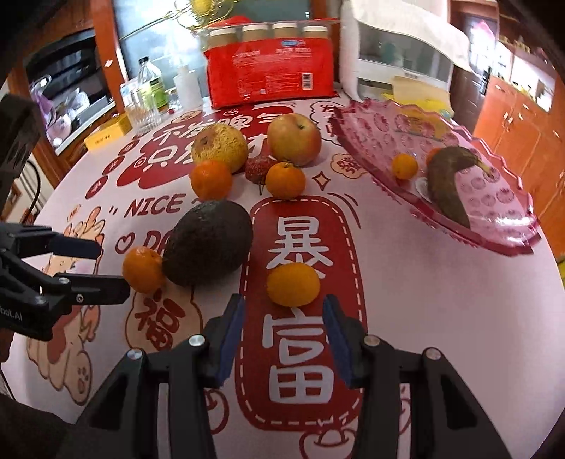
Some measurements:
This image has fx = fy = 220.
<question>What is the distance between the camera and the dark avocado at (208, 242) (inches)?</question>
<answer>5.5 in from the camera.</answer>
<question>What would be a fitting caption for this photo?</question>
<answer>A robot gripper reaches toward a small orange fruit on a table with other fruit and a pink bowl.</answer>
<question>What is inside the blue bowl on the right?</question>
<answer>The bowl on the right is pink rather than blue, and it holds small orange fruits and a dark, curved item.</answer>
<question>Tell me the distance between the camera and the red lychee at (258, 170). Give it in inches.</question>
<answer>8.6 in or so.</answer>
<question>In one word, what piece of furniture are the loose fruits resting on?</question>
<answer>Table</answer>
